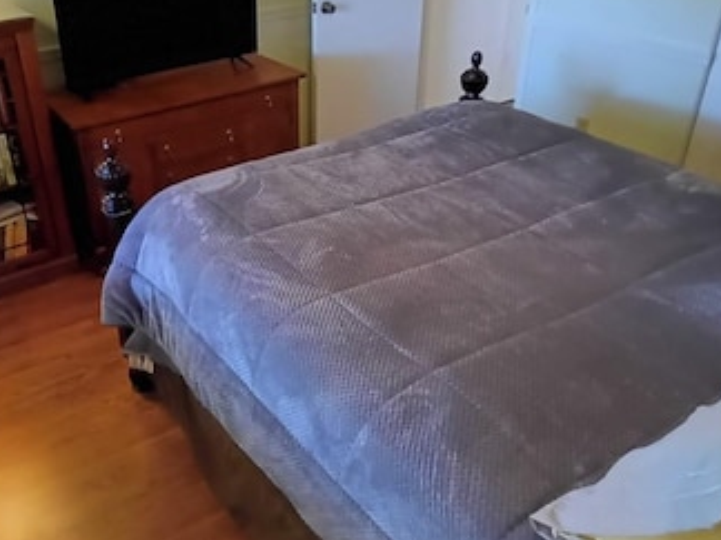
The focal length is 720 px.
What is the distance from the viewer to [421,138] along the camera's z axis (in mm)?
2300

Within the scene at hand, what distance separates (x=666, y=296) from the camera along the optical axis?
1.61m

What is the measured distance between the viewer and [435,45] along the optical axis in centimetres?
411

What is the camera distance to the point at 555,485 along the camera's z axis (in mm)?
1166

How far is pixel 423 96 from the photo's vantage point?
418cm

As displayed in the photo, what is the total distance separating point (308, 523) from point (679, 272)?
0.97 meters

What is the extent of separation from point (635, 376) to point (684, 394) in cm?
8

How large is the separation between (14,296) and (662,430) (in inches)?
92.6

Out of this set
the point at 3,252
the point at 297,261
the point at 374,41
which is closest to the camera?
the point at 297,261

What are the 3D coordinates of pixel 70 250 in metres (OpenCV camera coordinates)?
(-1.21, -0.08, 2.83)

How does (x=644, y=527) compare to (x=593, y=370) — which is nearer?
(x=644, y=527)

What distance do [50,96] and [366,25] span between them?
5.26 feet

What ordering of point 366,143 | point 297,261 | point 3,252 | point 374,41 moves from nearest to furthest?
1. point 297,261
2. point 366,143
3. point 3,252
4. point 374,41

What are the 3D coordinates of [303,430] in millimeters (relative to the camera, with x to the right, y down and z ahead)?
(-114, 304, 1379)

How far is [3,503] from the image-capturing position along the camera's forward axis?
188 centimetres

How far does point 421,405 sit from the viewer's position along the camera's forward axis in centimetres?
128

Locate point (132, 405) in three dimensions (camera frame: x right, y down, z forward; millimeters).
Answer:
(-738, 437, 2239)

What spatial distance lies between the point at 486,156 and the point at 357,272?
30.3 inches

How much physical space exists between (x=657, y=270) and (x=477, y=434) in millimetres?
709

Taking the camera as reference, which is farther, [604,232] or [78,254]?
[78,254]

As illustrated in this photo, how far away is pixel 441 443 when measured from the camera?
1.22 metres

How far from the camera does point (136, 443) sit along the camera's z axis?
210 cm
